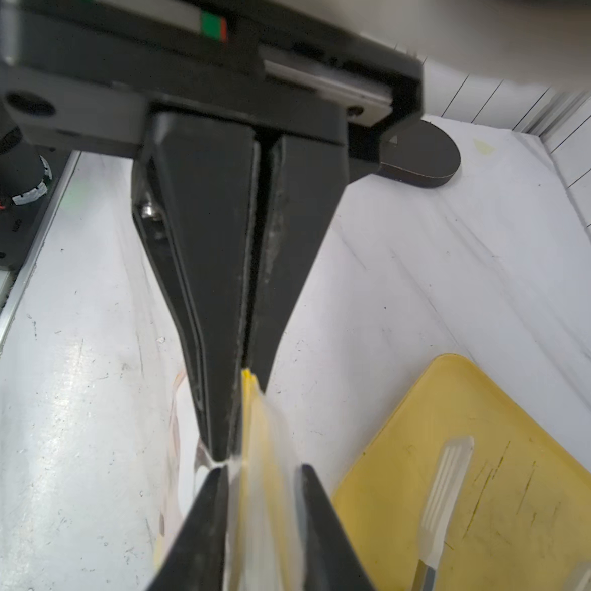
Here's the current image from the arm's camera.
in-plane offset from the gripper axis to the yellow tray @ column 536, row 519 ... 25 cm right; 22 cm down
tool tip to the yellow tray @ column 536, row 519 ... 35 cm
